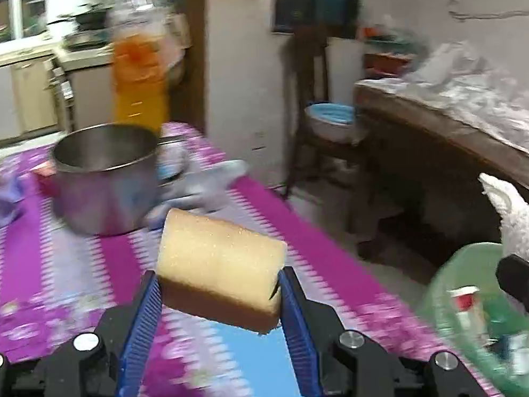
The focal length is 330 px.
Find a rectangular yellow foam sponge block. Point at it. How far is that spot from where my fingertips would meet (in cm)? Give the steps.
Where the fingertips would meet: pixel (219, 285), depth ≈ 13.1 cm
Rectangular yellow foam sponge block: pixel (220, 269), depth ≈ 11.9 cm
Forward = object depth − fingertip depth = 11.9 − 13.1 = -1.2 cm
Right of the fingertips ≈ 0.0 cm
Down from the fingertips ≈ -0.9 cm
Total distance = √(forward² + right² + down²) = √((-1.2)² + 0.0² + (-0.9)²) = 1.5 cm
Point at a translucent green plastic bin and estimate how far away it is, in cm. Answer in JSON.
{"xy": [479, 275], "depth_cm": 35.7}
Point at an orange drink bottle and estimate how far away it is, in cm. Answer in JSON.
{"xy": [140, 72], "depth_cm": 45.6}
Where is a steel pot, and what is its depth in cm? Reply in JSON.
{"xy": [105, 184], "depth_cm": 32.9}
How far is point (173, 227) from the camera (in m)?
0.127
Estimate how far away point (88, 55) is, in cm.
140.3
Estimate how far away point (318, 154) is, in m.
1.932
